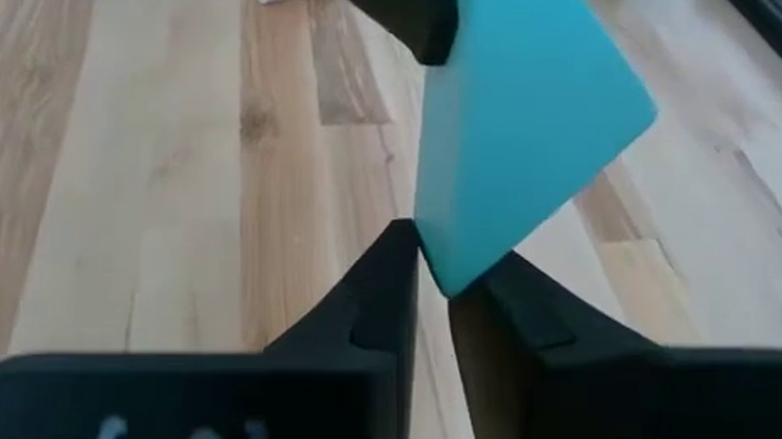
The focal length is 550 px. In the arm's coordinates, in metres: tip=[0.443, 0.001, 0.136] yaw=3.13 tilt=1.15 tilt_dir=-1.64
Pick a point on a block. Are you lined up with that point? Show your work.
Block: at (509, 95)
Where the gripper would land, going straight down: (431, 238)
Offset right in the picture ≈ 0.004 m
Offset up in the picture ≈ 0.000 m
Picture right, in the arm's axes = (cos(yaw), sin(yaw)) = (cos(3.13), sin(3.13)) = (-1.000, 0.012)
Picture up, in the arm's axes = (-sin(yaw), cos(yaw)) = (-0.012, -1.000)
Move = offset right × picture right + offset up × picture up = 0.004 × (-1.000, 0.012) + 0.000 × (-0.012, -1.000) = (-0.004, 0.000) m
New position = tip + move = (0.443, 0.001) + (-0.004, 0.000) = (0.439, 0.001) m
Distance to move = √((-0.004)² + 0.000²) = 0.004 m
Lined up (within 0.02 m)? 0.004 < 0.02, so yes
